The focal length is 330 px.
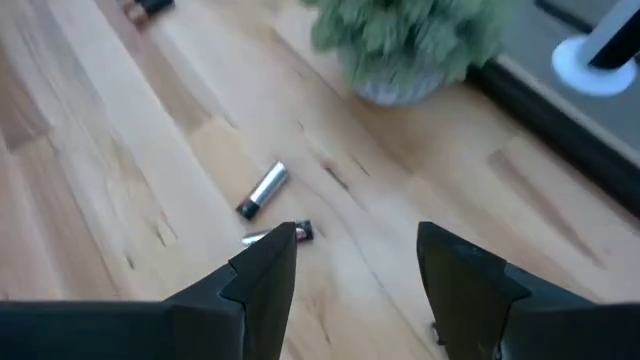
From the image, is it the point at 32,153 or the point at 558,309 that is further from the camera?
the point at 32,153

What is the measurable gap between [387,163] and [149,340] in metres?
0.230

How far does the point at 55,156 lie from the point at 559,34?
459mm

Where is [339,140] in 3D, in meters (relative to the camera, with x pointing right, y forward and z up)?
(0.011, 0.265, 0.033)

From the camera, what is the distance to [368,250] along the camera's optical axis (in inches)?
8.94

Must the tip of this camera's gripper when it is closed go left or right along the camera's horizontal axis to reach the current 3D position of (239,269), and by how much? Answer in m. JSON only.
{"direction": "left", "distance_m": 0.030}

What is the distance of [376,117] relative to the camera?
0.271 meters

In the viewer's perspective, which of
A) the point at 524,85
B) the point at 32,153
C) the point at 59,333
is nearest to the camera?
the point at 59,333

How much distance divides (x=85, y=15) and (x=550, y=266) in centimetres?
49.7

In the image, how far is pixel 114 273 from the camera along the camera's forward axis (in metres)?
0.233

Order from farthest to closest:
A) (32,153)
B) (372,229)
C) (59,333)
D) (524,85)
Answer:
(32,153), (524,85), (372,229), (59,333)

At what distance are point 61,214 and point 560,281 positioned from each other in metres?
0.370

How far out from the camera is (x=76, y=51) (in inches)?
12.93

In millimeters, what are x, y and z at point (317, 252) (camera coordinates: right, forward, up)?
(-6, 229, -50)

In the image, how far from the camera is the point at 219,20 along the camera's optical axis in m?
0.332

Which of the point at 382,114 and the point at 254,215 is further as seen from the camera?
the point at 382,114

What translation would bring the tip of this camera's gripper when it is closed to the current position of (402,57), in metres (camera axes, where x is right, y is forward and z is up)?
(0.034, 0.079, 0.091)

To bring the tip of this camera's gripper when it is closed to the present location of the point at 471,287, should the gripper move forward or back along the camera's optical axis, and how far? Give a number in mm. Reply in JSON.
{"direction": "back", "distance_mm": 37}

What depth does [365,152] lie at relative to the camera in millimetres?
259

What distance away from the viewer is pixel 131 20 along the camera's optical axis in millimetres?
341

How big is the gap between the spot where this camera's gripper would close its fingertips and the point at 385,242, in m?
0.126

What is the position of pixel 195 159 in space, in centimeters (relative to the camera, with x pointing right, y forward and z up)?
(-10.8, 26.7, 1.8)

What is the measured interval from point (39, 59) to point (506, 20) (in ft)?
1.387

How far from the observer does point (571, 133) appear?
239mm

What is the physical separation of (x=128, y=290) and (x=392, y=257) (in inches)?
7.39

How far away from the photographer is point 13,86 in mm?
314

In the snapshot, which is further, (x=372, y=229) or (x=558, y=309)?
(x=372, y=229)
